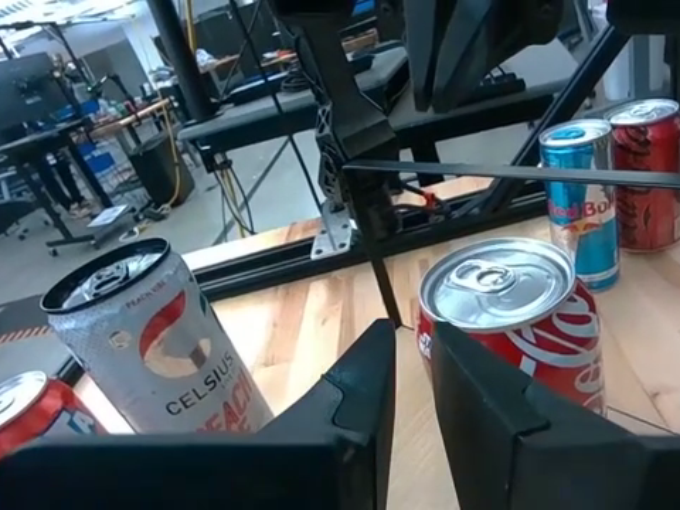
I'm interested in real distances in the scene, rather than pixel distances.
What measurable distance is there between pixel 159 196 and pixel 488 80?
12.866 ft

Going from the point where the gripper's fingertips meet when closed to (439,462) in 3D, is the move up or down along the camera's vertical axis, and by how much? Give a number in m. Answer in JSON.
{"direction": "down", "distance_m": 0.091}

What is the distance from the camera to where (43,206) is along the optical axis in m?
3.942

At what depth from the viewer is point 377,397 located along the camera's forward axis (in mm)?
67

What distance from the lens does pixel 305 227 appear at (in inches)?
27.81

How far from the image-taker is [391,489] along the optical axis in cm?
23.8

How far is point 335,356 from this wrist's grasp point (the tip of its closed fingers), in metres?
0.324

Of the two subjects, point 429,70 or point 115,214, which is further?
point 115,214

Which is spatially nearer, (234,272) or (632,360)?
(632,360)

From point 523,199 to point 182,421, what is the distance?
1.464 ft

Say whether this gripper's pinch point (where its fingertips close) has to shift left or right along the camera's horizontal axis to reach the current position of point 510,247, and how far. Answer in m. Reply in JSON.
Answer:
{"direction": "right", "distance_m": 0.048}

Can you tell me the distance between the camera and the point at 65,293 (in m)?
0.196

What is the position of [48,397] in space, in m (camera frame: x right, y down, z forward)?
(-0.181, 0.089, 0.296)

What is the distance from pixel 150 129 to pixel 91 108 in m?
0.769

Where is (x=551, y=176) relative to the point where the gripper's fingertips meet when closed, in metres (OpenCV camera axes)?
(0.073, -0.054, 0.082)

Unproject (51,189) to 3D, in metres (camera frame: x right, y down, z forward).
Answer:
(-2.449, -0.561, 4.061)

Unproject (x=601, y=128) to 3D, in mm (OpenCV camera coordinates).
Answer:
(199, -97, 336)

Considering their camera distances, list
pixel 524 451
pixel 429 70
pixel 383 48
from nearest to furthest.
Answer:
pixel 524 451 → pixel 429 70 → pixel 383 48

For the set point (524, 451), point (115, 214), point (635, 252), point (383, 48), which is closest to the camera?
point (524, 451)

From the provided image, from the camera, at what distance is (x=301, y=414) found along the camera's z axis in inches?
2.46

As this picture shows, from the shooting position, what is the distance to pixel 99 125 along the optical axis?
13.288 ft

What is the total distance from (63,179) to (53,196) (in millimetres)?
168

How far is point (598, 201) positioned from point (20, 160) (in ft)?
14.288

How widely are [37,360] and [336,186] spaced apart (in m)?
2.669

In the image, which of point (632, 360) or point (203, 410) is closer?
point (203, 410)

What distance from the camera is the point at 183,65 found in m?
0.957

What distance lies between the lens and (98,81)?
15.169ft
